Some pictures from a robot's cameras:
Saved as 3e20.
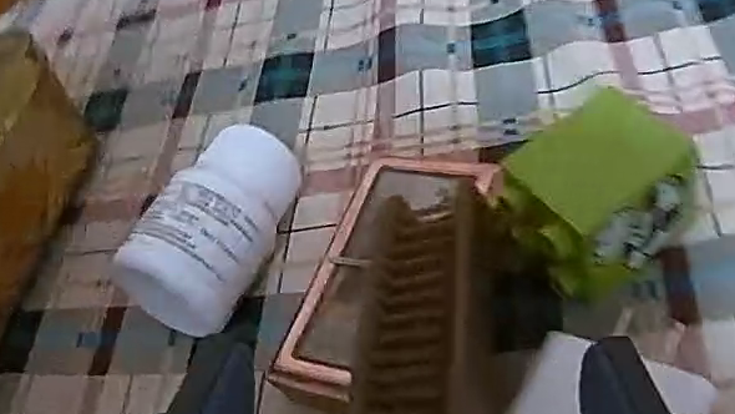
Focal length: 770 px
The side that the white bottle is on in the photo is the left.
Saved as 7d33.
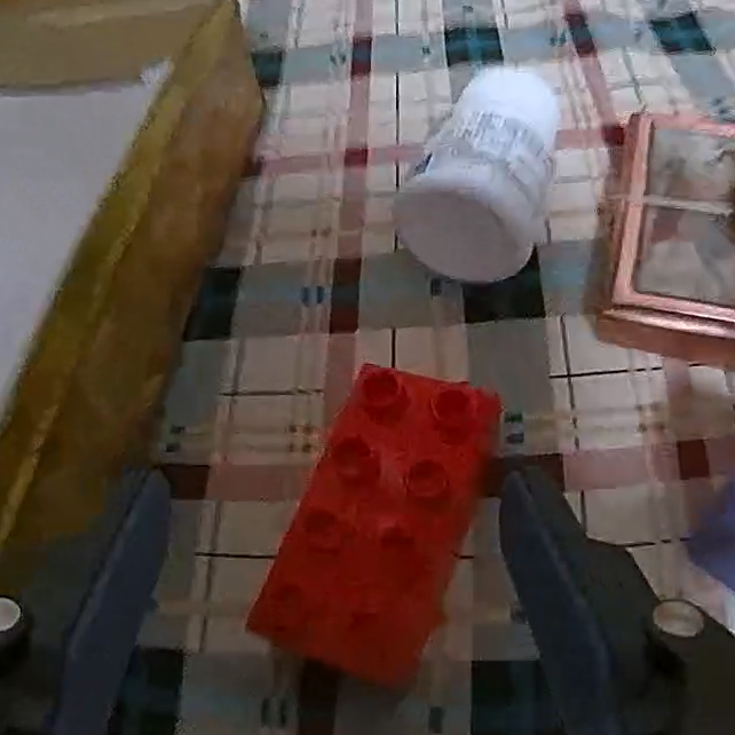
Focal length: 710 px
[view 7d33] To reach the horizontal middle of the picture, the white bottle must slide left.
